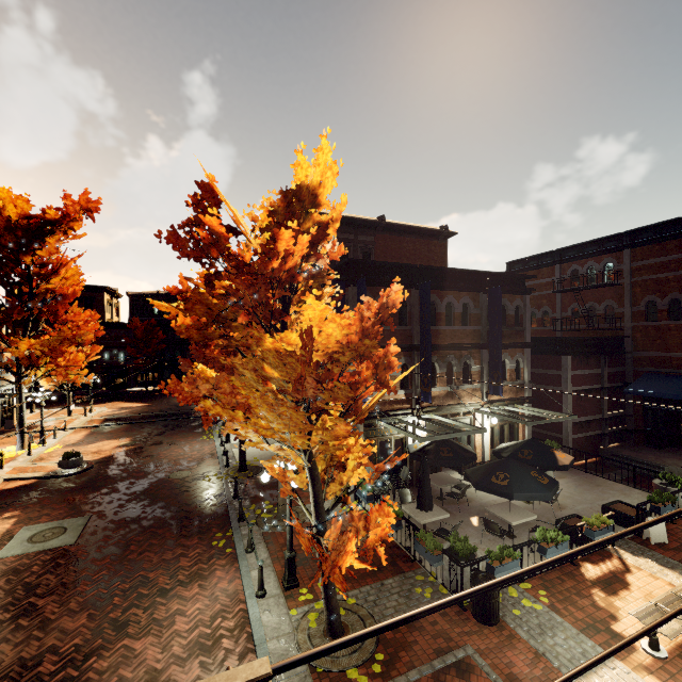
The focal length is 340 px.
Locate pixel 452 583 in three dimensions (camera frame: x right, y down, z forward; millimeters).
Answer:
(2829, 6160, 8664)

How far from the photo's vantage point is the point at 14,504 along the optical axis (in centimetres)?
1425

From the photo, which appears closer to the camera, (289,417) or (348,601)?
(289,417)

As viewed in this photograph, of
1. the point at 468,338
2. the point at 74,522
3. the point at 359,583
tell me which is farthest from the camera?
the point at 468,338

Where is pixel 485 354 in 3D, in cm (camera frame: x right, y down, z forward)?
(705, 65, 1664)

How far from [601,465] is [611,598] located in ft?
36.6

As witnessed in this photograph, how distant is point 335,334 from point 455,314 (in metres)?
11.7

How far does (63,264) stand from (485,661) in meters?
28.1

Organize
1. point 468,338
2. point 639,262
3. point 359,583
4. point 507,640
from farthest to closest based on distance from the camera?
point 639,262 > point 468,338 > point 359,583 > point 507,640

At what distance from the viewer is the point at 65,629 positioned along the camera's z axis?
7.96 metres

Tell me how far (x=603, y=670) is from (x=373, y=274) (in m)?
12.6

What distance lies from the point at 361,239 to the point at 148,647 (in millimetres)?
20307

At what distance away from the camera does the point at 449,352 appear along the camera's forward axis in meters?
16.0

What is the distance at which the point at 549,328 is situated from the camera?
23.7 meters

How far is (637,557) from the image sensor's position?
10.1 metres

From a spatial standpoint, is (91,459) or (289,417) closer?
(289,417)

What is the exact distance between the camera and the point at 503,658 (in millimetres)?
6977

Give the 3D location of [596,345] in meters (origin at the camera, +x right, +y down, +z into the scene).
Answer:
(13.95, 0.26, 18.64)

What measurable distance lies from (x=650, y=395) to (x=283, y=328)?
19.3 metres

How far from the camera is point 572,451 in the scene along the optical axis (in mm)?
17859

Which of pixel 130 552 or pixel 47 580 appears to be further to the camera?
pixel 130 552

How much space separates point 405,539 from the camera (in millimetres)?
10523

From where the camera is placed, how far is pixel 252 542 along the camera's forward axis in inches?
396
